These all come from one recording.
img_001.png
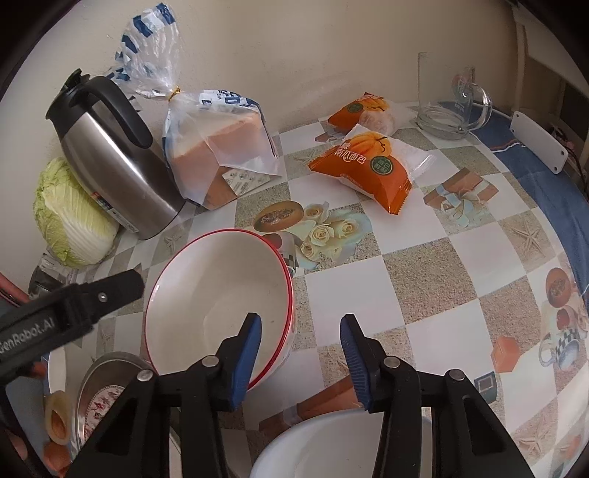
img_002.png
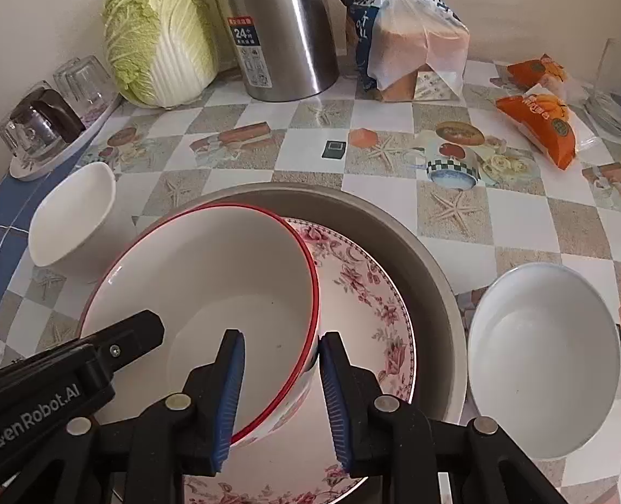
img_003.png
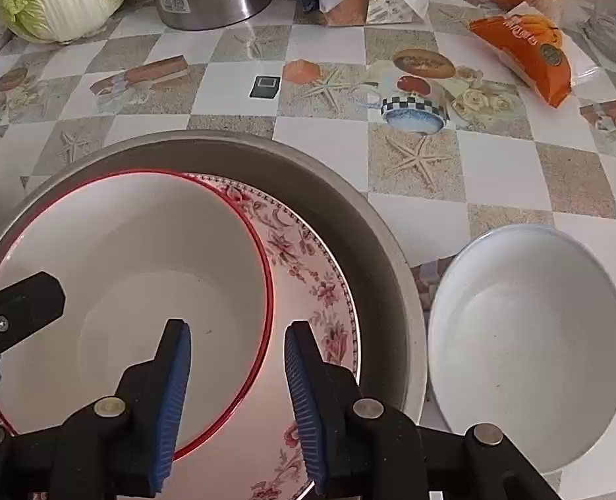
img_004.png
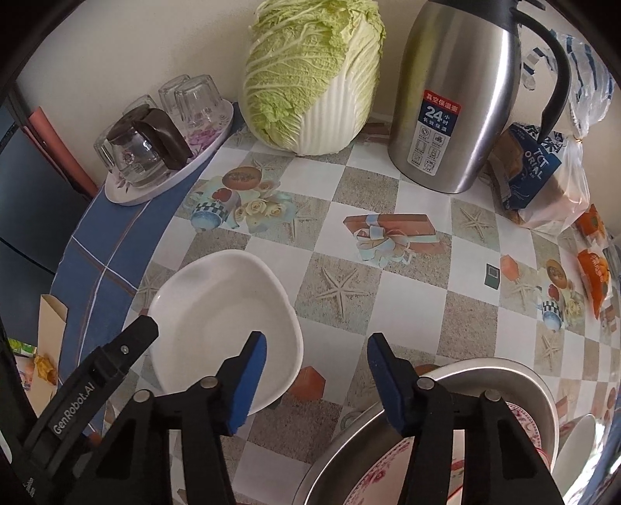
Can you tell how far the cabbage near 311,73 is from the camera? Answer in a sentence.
The cabbage near 311,73 is at a depth of 144 millimeters.
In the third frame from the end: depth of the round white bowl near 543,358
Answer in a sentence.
The depth of the round white bowl near 543,358 is 174 millimeters.
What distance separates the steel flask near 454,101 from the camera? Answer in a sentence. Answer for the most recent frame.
From where the picture was taken, the steel flask near 454,101 is about 138 millimeters away.
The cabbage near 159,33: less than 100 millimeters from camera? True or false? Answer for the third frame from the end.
false
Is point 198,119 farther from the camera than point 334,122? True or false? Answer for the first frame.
false
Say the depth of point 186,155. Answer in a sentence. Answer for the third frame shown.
The depth of point 186,155 is 204 millimeters.
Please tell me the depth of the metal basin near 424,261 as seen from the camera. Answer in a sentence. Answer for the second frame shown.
The camera sees the metal basin near 424,261 at a depth of 176 millimeters.
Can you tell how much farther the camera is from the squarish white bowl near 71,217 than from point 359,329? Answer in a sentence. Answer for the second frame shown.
The depth of the squarish white bowl near 71,217 minus the depth of point 359,329 comes out to 98 millimeters.
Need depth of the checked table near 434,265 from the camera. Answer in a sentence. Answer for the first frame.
The camera sees the checked table near 434,265 at a depth of 157 millimeters.
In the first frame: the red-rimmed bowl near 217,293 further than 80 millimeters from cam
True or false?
true
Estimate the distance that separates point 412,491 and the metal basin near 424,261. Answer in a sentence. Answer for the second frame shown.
The estimated distance from the metal basin near 424,261 to point 412,491 is 139 millimeters.
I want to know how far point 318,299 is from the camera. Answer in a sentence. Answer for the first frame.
The photo places point 318,299 at a depth of 171 millimeters.
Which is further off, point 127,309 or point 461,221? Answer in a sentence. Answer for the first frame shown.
Of point 127,309 and point 461,221, the more remote from the camera is point 127,309.
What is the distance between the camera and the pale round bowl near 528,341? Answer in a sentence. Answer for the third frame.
Measured from the camera, the pale round bowl near 528,341 is 192 millimeters away.
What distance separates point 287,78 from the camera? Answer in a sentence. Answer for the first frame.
Relative to the camera, point 287,78 sits at a depth of 256 millimeters.
